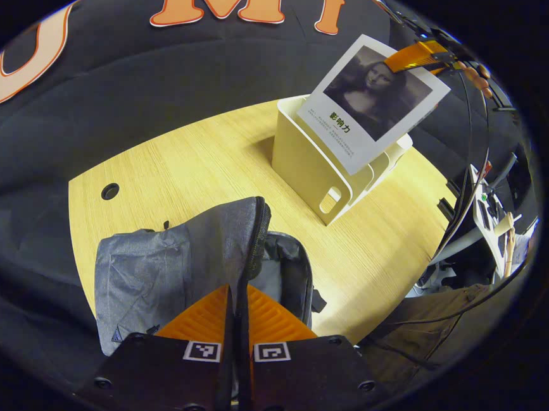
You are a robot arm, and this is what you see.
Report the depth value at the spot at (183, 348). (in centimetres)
About 5.5 cm from the camera.
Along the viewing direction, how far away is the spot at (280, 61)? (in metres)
0.515 m, roughly.
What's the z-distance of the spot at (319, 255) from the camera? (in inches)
I'd estimate 15.8 in.
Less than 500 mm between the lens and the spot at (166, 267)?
yes
